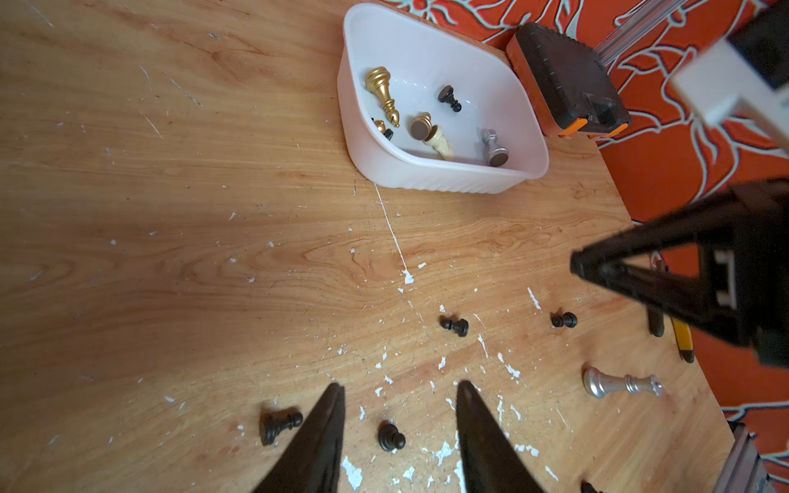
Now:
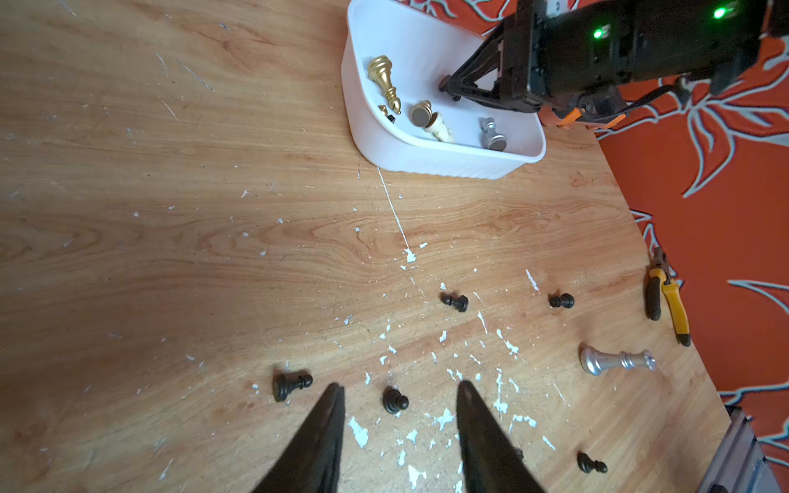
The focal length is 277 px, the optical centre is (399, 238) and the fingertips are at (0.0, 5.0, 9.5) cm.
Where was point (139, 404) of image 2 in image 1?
[110, 455]
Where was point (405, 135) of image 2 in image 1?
[402, 152]
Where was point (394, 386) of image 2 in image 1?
[390, 420]
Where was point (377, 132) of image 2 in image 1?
[374, 149]
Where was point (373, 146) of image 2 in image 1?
[370, 162]
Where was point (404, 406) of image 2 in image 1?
[400, 445]
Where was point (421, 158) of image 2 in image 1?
[419, 175]
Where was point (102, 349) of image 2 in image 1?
[71, 394]
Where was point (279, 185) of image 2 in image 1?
[270, 205]
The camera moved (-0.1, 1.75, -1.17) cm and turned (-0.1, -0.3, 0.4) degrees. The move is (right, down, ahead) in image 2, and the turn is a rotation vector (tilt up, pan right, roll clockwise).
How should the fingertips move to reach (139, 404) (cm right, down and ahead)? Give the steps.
Same point in image 1: (110, 455)
Lens distortion: small
With the camera's turn undone = (110, 455) rotated by (0.1, 0.3, -0.4) degrees = (115, 455)
Parallax in y = 455 - 404 = 51 px
Pixels from centre = 455 - 238 = 217 px
Depth = (focal length * move down - pixels from centre * move ahead) / parallax = (277 * 1.75 - 217 * (-1.17)) / 51 = (484.75 - (-253.89)) / 51 = 738.64 / 51 = 14.5 cm
Right of the camera ~ -13.7 cm
Down from the camera ~ 8.2 cm
From the fingertips = (right, down, depth) - fingertips = (-13.7, 8.2, 14.5) - (0.0, 5.0, 9.5) = (-13.7, 3.2, 5.0) cm
If I closed now, would that point be between the fingertips? no
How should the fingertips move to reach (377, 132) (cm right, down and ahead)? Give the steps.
Same point in image 1: (374, 149)
Lens distortion: small, but non-square pixels can throw off triangulation
Depth ~ 23.8 cm
Right of the camera ~ -1.8 cm
Down from the camera ~ -8.5 cm
From the fingertips = (right, down, depth) - fingertips = (-1.8, -8.5, 23.8) - (0.0, 5.0, 9.5) = (-1.8, -13.5, 14.3) cm
If I closed now, would that point be between the fingertips? no
